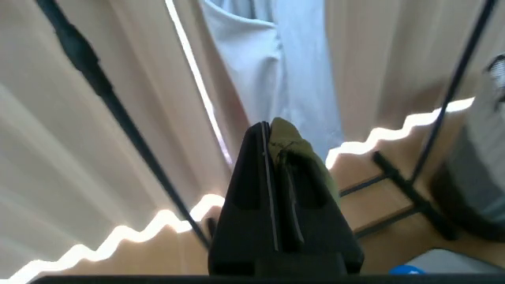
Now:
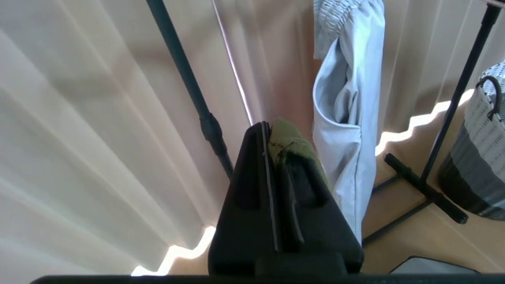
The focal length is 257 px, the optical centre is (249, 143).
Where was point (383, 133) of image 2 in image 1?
[374, 129]
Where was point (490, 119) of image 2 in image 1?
[495, 110]
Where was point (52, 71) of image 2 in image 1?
out of view
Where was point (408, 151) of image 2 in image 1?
[401, 152]
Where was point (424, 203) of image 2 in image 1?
[410, 211]
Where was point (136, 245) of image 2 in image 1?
[66, 218]
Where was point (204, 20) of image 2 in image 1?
out of view
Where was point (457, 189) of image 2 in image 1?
[449, 198]
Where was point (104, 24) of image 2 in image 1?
out of view
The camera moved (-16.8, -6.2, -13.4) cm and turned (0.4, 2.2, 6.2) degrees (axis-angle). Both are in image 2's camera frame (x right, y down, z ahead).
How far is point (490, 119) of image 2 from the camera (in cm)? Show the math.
In image 1: (495, 110)
Lens distortion: small
Without the rotation = (495, 110) rotated by (-0.4, -2.2, -6.2) degrees = (472, 88)
Shift in y = 88 - 119 = -31 px
Pixels from centre = 88 - 143 = -55 px
Depth = (focal length * move down - pixels from centre * move ahead) / shift = (257 * (-6.2) - (-55) * (-13.4)) / (-31) = (-1593.4 - 737) / (-31) = -2330.4 / (-31) = 75.2 cm
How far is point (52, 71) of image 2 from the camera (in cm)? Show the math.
In image 1: out of view, so can't triangulate
Depth by eye: about 46.5 cm
